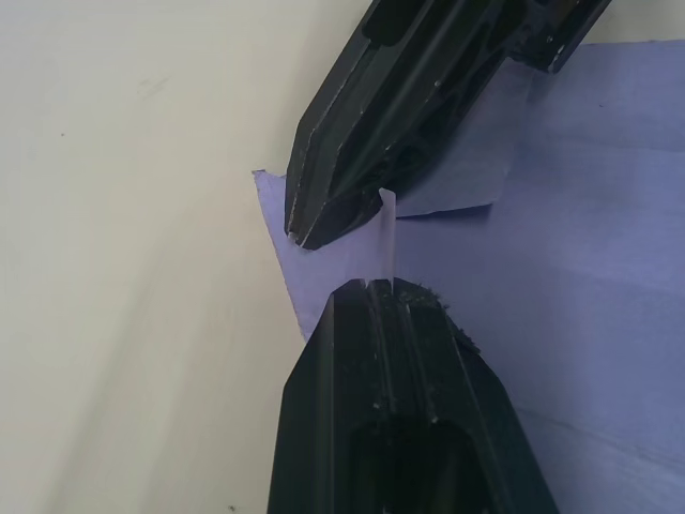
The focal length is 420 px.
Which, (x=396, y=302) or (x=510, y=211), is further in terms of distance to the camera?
(x=510, y=211)

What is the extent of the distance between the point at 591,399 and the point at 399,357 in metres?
0.051

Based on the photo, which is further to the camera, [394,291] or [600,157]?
[600,157]

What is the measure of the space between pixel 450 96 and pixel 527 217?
0.040 metres

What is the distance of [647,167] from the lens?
0.113 metres

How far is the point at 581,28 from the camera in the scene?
0.347ft

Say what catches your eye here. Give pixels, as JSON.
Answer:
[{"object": "sheet", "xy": [386, 227]}]

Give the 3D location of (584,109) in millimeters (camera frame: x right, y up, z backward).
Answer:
(73, 44, -126)

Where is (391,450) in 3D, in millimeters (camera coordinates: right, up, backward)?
(6, -26, -56)

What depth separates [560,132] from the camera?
0.409ft

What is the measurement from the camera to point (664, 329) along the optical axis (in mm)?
91

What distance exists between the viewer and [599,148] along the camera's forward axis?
0.120 meters

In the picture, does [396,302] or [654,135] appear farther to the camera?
[654,135]

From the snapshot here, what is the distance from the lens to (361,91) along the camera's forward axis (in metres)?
0.098

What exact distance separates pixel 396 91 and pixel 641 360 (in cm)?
8.0

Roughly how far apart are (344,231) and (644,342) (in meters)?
0.074

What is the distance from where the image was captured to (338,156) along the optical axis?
0.333ft

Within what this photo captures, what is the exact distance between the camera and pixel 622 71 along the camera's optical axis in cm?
12.9
